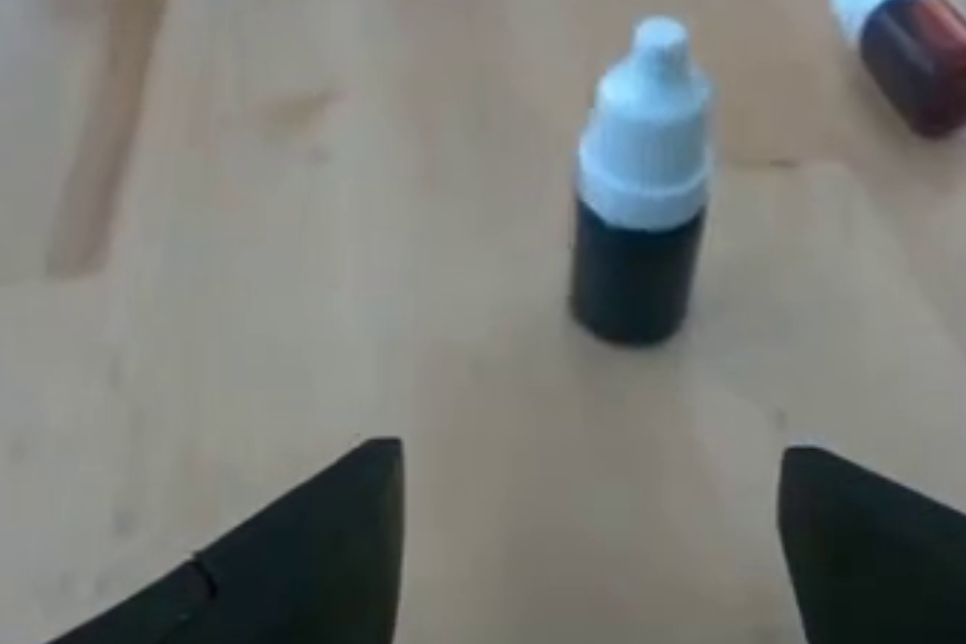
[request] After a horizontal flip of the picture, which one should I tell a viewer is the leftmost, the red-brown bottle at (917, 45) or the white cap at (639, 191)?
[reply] the red-brown bottle
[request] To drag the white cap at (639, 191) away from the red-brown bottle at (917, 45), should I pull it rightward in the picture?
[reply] no
